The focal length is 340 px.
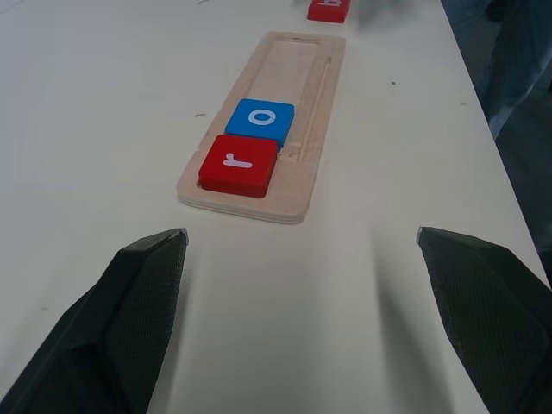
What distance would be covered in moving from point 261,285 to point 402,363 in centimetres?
5.4

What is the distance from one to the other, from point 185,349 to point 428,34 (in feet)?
0.920

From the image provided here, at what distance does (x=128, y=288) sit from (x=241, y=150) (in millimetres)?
99

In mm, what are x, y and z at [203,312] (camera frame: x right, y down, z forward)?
(-25, 37, 120)

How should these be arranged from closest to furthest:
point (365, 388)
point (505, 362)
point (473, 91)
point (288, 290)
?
point (505, 362) < point (365, 388) < point (288, 290) < point (473, 91)

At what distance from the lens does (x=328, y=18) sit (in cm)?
27.5

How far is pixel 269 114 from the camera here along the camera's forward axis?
6.84 inches

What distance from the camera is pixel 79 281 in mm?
127

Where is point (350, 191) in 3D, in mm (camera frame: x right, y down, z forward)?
(34, -8, 157)

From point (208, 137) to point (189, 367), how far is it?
0.106 metres

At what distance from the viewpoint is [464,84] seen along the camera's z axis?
218 millimetres

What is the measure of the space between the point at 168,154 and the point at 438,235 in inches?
5.17

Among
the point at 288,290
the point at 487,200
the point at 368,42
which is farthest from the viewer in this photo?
the point at 368,42

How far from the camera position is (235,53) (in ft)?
0.788

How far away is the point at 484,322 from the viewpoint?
72 mm

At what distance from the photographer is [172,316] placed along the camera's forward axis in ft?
0.300

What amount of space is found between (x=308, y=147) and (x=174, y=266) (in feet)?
0.308

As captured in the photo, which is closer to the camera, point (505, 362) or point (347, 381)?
point (505, 362)

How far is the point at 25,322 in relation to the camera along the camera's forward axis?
0.117m

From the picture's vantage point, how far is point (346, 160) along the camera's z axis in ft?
0.558

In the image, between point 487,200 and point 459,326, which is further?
point 487,200

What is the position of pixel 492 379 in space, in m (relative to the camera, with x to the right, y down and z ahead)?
(0.045, 0.036, 0.070)
